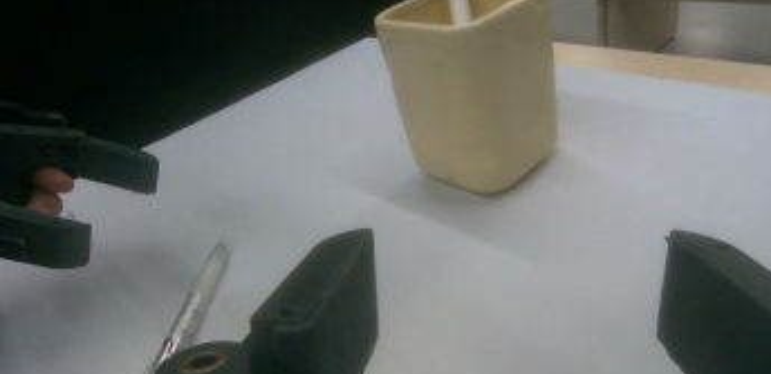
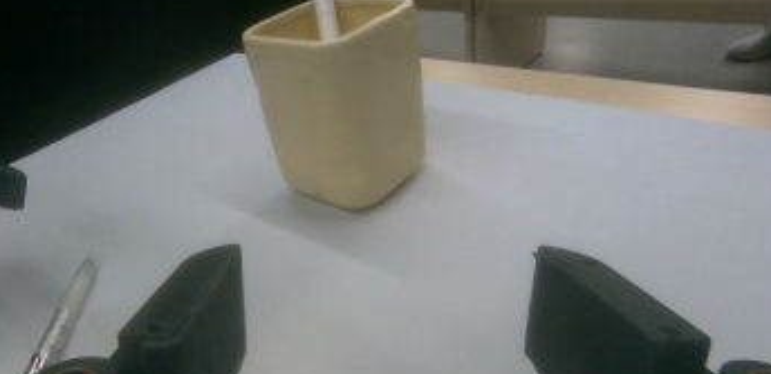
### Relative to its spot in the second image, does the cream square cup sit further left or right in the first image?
Right.

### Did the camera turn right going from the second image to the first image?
No.

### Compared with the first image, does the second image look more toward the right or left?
Right.

